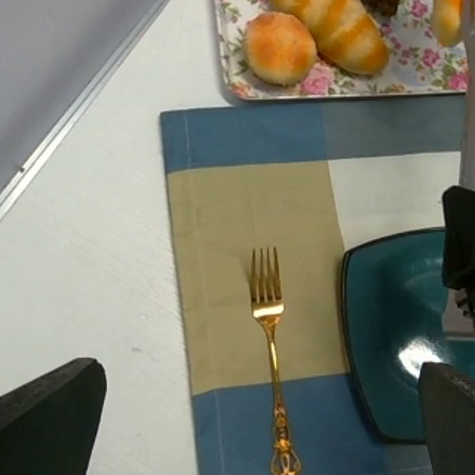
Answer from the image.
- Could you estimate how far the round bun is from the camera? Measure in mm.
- 516 mm.
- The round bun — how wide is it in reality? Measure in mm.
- 66 mm.
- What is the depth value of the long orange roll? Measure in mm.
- 531 mm.
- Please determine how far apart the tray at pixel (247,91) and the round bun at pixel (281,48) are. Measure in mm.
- 50 mm.
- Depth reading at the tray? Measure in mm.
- 541 mm.
